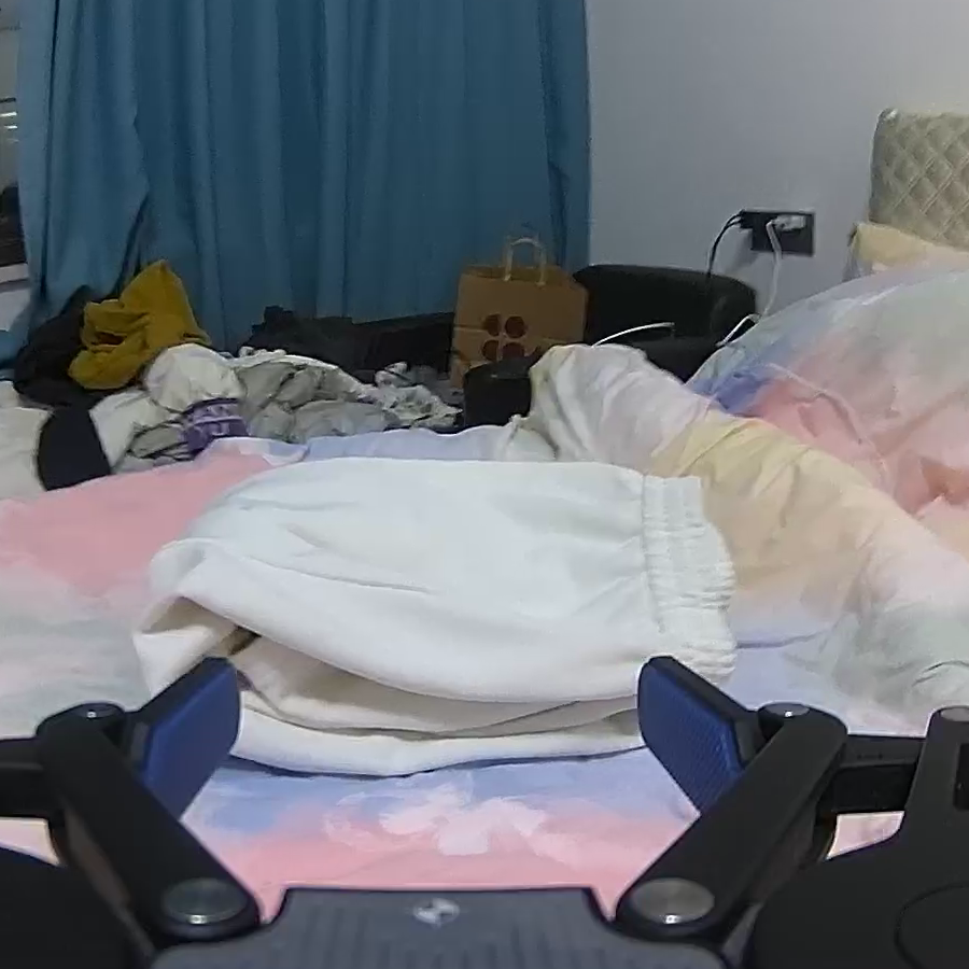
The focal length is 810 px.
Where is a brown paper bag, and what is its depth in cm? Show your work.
Position in the image: (513, 310)
Endpoints: (455, 324), (572, 280)
Apparent size = √((572 − 455)² + (324 − 280)²) = 125 px
Real size ≈ 28.1 cm
Depth = focal length × real size / apparent size = 810 × 28.1 / 125 = 182.1 cm
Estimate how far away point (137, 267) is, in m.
1.62
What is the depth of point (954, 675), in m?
0.40
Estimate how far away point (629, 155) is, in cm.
194.2
